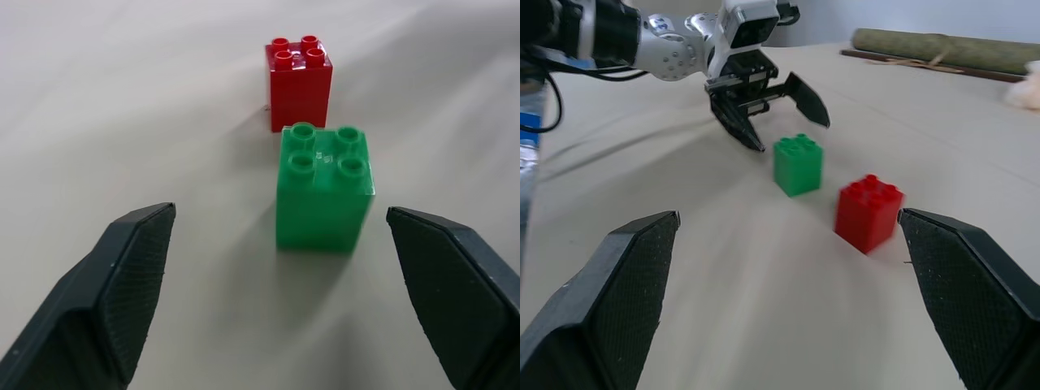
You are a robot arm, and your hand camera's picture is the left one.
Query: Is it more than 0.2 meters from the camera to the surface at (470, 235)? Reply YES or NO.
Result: NO
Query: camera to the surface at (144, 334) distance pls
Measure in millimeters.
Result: Looks like 74 millimeters.
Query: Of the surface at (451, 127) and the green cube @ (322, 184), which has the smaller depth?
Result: The green cube @ (322, 184), I think.
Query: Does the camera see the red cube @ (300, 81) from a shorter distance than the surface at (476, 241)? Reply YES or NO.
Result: NO
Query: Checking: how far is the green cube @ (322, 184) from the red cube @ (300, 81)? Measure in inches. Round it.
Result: ~3 inches
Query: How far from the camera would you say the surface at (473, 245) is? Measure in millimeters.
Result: That's 69 millimeters.
